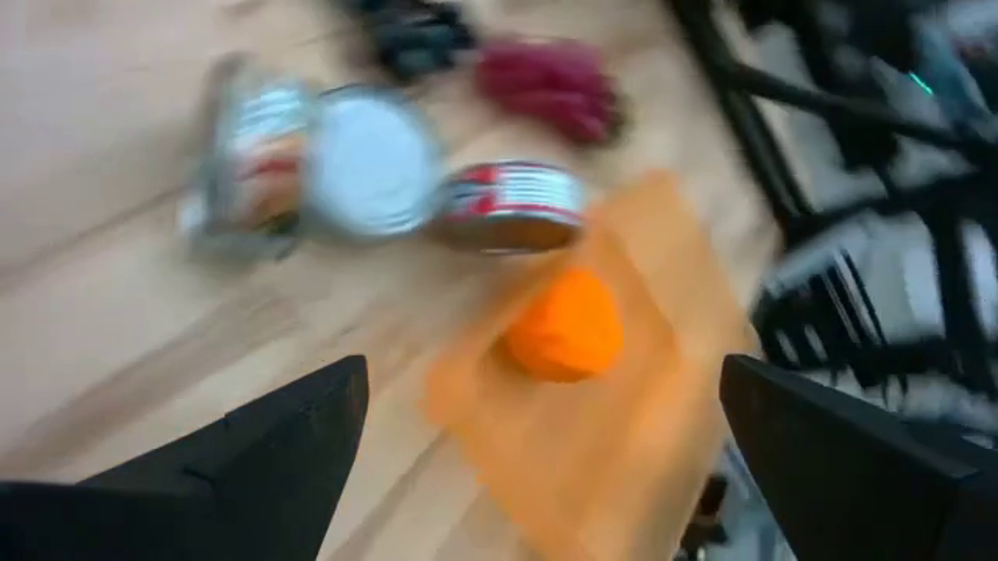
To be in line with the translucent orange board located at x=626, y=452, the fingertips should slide 8.5 cm to the right.
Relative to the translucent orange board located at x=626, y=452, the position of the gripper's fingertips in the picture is higher.
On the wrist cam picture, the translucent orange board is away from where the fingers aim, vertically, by 20.3 cm down.
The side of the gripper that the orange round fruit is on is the right.
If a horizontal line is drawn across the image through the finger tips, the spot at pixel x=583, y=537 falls below it.
